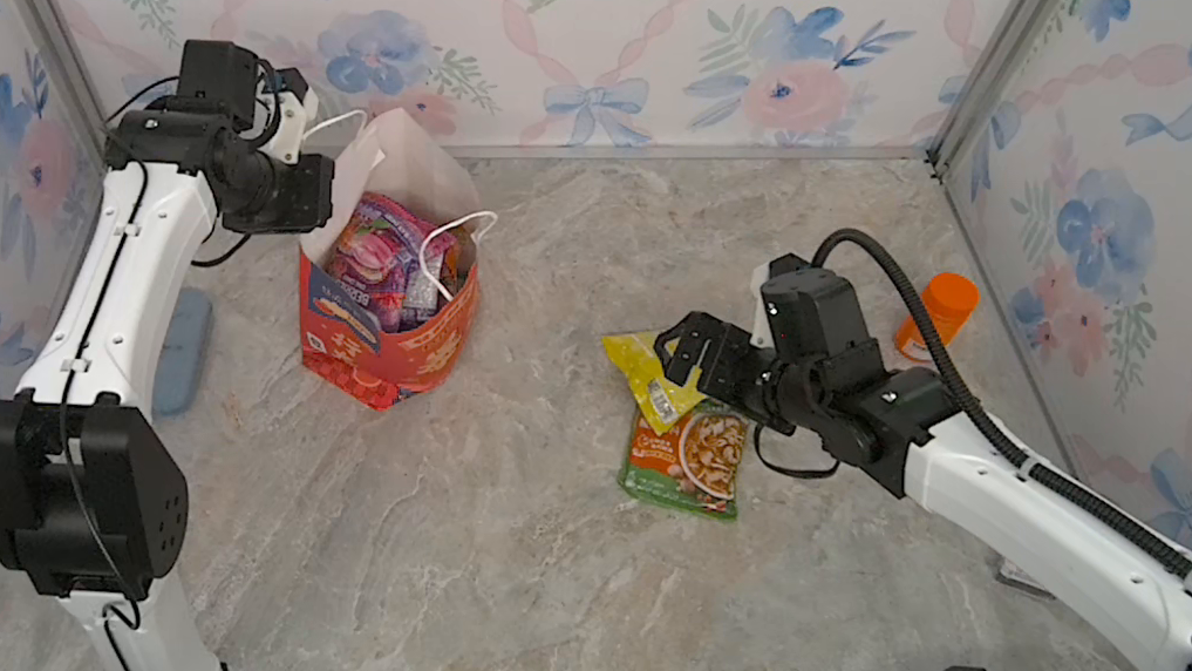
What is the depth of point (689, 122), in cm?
124.1
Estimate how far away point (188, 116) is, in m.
0.612
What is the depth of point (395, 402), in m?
0.978
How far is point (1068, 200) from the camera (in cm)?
102.1
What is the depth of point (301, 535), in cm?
89.1
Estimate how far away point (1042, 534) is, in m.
0.500
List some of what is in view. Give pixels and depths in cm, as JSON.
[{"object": "red paper gift bag", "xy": [389, 290], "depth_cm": 84.4}, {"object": "purple Fox's candy bag", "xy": [395, 262], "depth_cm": 85.2}]
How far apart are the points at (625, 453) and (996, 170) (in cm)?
67.8
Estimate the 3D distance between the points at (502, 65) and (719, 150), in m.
0.346
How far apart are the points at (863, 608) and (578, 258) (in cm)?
49.4
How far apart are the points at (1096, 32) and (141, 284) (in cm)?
103.9
